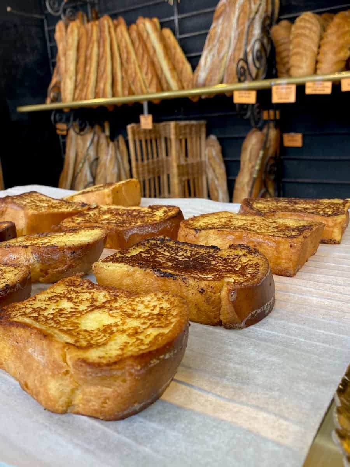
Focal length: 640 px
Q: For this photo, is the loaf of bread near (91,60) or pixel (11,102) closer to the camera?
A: The loaf of bread near (91,60).
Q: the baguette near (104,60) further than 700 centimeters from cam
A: No.
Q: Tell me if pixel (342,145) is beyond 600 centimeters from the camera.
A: No.
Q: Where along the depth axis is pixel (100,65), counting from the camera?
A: About 421 centimeters.
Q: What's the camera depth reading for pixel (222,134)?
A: About 440 centimeters.
